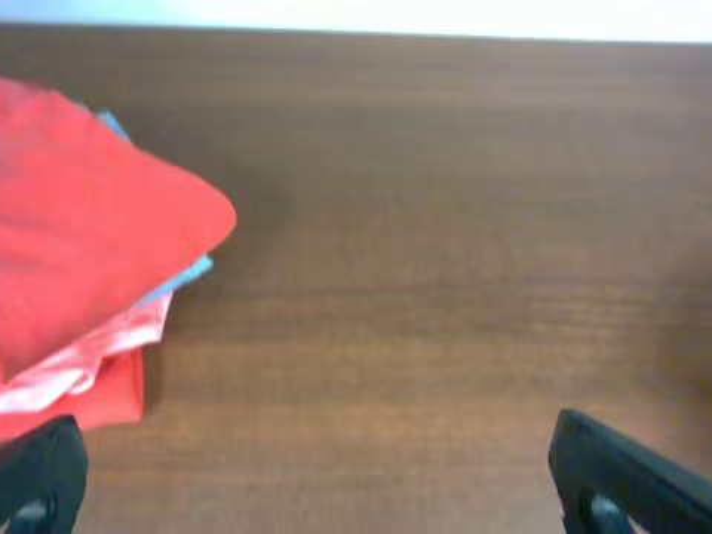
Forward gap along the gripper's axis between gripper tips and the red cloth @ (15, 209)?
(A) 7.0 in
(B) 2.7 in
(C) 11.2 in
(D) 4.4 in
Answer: A
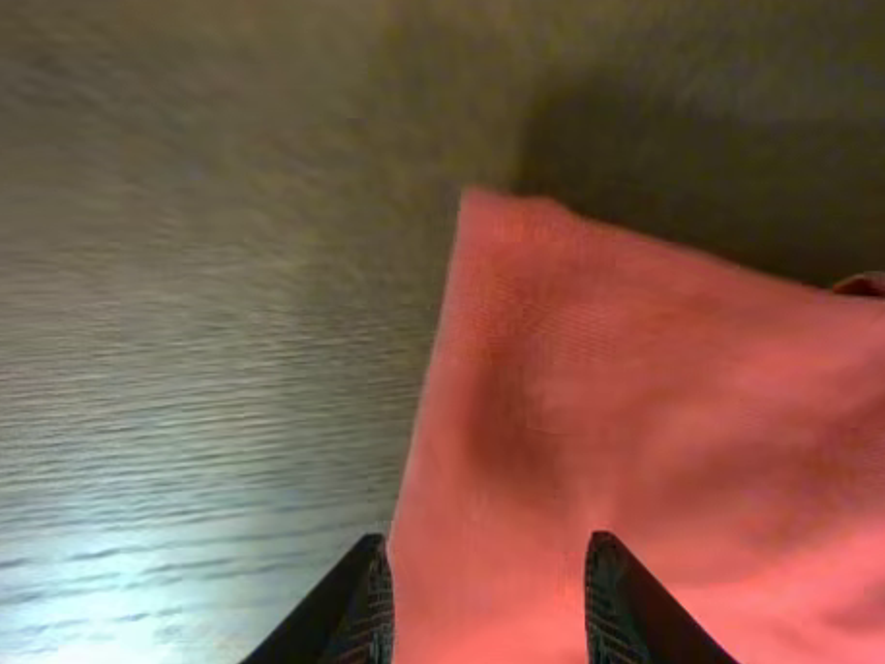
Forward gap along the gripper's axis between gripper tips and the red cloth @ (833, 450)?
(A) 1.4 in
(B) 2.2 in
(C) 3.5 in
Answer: B
